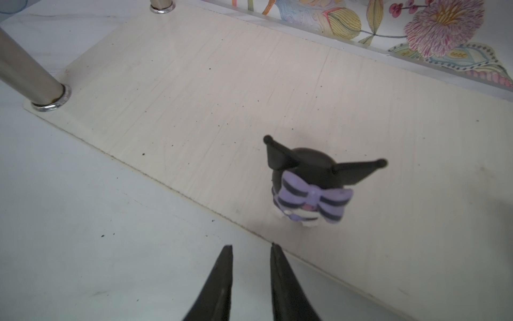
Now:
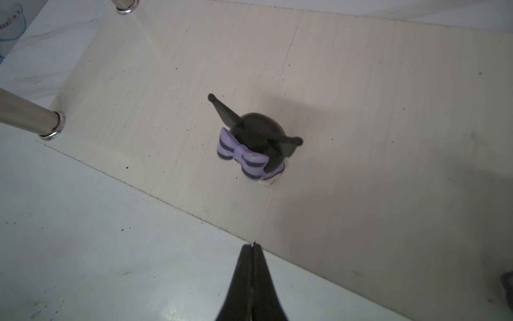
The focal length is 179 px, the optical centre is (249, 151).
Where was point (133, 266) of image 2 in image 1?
[109, 285]
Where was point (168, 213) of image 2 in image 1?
[166, 220]
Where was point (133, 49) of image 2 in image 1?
[164, 43]
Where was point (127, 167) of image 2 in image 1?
[143, 153]
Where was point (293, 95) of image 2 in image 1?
[326, 112]
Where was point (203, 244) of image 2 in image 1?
[205, 261]
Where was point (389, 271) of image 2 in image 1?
[435, 291]
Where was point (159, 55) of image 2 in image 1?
[192, 54]
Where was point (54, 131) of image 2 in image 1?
[54, 103]
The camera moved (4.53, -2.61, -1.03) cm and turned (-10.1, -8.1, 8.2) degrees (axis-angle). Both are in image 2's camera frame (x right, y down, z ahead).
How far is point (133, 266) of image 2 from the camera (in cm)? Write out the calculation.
Same point in image 1: (109, 285)
Lens distortion: small, but non-square pixels can throw off triangulation
Estimated depth ≈ 19.7 cm
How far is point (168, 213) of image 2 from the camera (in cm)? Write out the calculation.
Same point in image 1: (166, 220)
Lens distortion: small
Without the rotation = (166, 220) rotated by (10.1, 8.1, -8.2) degrees = (206, 192)
Disparity in x = 206 - 168 = 38 px
Pixels from centre = 206 - 249 = -43 px
Depth = (focal length × move right - pixels from centre × move ahead) / disparity = (179 × 4.53 - (-43) × (-1.03)) / 38 = (810.87 - 44.29) / 38 = 766.58 / 38 = 20.2 cm
